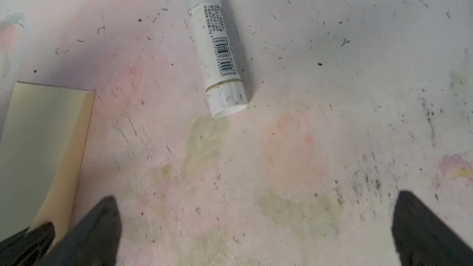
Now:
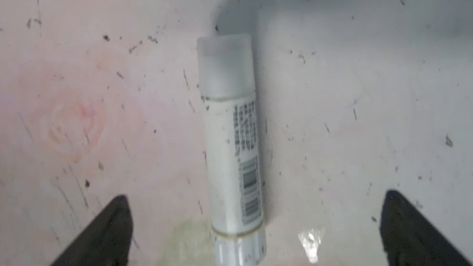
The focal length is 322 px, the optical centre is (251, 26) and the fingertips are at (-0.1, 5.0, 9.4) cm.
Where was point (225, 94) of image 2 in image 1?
[198, 1]
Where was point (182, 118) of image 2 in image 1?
[186, 49]
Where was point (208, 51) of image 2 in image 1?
out of view
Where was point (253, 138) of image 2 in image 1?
[221, 26]
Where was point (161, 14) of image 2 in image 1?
out of view
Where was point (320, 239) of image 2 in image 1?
[288, 93]
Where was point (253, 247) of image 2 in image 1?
[232, 91]
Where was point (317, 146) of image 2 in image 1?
[270, 31]
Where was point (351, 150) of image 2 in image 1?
[292, 24]
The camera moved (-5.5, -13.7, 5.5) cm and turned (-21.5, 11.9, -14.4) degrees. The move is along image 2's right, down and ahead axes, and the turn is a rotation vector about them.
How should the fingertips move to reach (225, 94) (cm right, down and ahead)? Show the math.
Same point in image 1: (198, 1)
Lens distortion: small
With the camera's turn undone = (198, 1) rotated by (21.5, -11.9, 14.4) degrees = (141, -161)
Parallax in y = -161 - 94 = -255 px
Pixels from centre = -161 - 26 = -187 px
Depth = (focal length * move down - pixels from centre * move ahead) / parallax = (322 * (-13.7) - (-187) * 5.5) / (-255) = (-4411.4 - (-1028.5)) / (-255) = -3382.9 / (-255) = 13.3 cm
Right of the camera: about -1.1 cm
Down from the camera: about 2.6 cm
From the fingertips = (right, down, depth) - fingertips = (-1.1, 2.6, 13.3) - (-0.1, 5.0, 9.4) = (-1.0, -2.4, 3.9) cm
Is that point where the fingertips would close? no
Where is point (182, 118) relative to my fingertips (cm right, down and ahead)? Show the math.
Same point in image 1: (186, 49)
Lens distortion: small
With the camera's turn undone = (186, 49) rotated by (21.5, -11.9, 14.4) degrees = (118, -106)
Parallax in y = -106 - 118 = -224 px
Pixels from centre = -106 - 26 = -132 px
Depth = (focal length * move down - pixels from centre * move ahead) / parallax = (322 * (-13.7) - (-132) * 5.5) / (-224) = (-4411.4 - (-726)) / (-224) = -3685.4 / (-224) = 16.5 cm
Right of the camera: about -3.6 cm
Down from the camera: about 4.4 cm
From the fingertips = (right, down, depth) - fingertips = (-3.6, 4.4, 16.5) - (-0.1, 5.0, 9.4) = (-3.5, -0.6, 7.1) cm
Is that point where the fingertips would close? no
